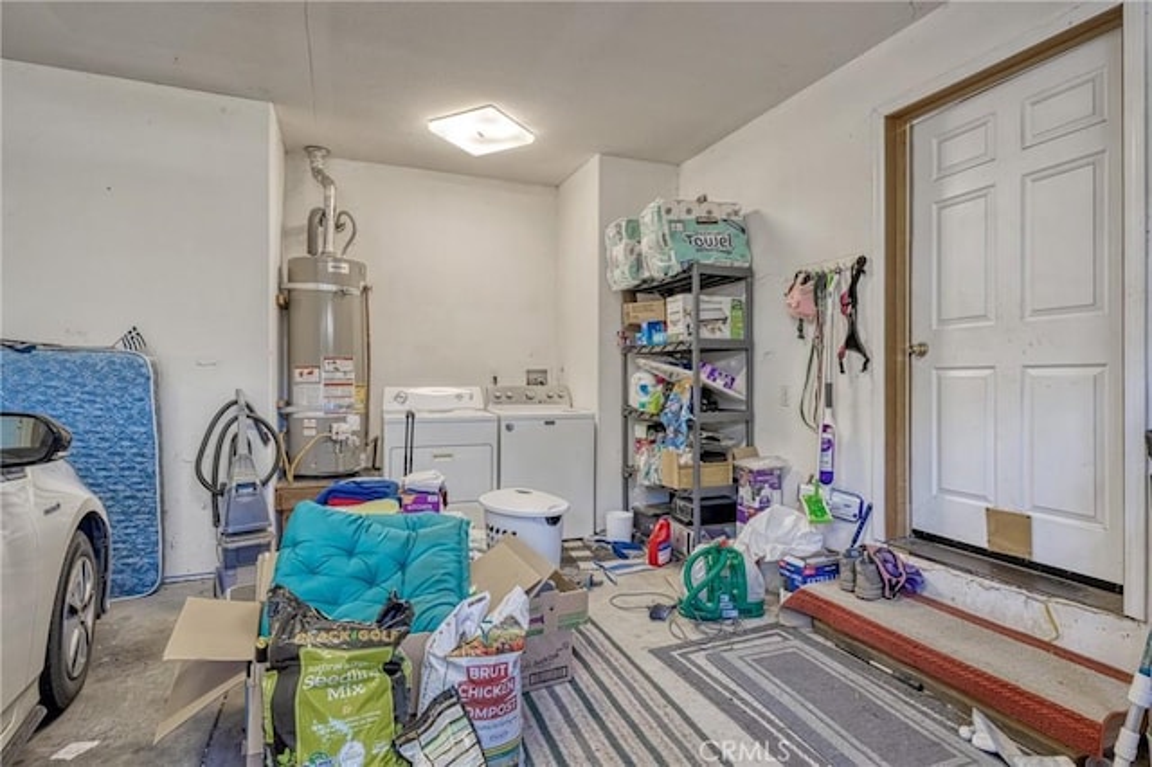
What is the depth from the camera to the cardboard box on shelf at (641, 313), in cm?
392.8
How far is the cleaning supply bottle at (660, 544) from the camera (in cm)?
351.8
